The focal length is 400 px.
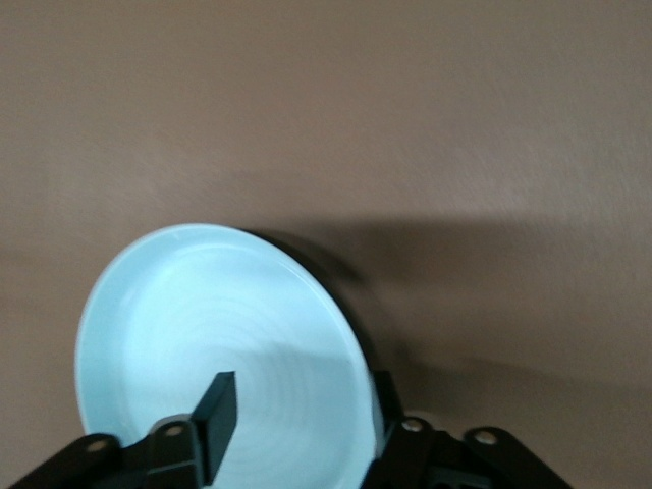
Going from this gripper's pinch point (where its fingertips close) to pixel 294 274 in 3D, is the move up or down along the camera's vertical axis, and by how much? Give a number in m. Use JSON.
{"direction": "up", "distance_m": 0.045}

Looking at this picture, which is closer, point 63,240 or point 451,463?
point 451,463

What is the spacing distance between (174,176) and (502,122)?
17.8 cm

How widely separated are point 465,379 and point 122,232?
21.5 centimetres

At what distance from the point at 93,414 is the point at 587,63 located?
31.8cm

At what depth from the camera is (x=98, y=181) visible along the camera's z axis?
0.825 feet

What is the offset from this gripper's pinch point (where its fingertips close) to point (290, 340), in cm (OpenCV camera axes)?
(-0.9, -1.0, 4.3)

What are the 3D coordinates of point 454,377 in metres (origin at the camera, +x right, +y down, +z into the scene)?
(0.059, 0.062, 0.184)

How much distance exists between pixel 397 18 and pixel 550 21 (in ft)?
0.215

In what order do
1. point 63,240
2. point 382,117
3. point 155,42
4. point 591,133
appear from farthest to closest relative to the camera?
1. point 63,240
2. point 155,42
3. point 382,117
4. point 591,133

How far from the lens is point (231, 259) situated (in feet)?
0.708

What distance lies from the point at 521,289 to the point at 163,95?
0.220m

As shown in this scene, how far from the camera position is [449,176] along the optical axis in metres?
0.181

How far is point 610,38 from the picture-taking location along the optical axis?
0.158 m

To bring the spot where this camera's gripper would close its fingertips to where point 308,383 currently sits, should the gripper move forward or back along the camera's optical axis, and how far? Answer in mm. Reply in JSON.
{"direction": "forward", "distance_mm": 41}

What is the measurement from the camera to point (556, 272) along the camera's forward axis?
6.63 inches

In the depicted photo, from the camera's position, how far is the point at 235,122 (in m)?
0.216

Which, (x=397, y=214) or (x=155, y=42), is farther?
(x=155, y=42)

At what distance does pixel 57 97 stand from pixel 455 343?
29.0cm

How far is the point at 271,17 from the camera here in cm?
20.6

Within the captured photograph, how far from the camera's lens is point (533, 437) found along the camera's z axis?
6.88 inches

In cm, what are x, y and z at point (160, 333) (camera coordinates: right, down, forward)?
(-10.1, 5.3, 23.7)

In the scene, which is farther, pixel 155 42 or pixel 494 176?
pixel 155 42

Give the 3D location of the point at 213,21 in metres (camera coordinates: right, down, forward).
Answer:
(-0.064, -0.125, 0.218)

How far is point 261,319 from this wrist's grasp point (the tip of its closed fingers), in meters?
0.059

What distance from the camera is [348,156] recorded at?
0.643ft

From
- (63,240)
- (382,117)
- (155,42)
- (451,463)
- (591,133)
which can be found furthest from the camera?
(63,240)
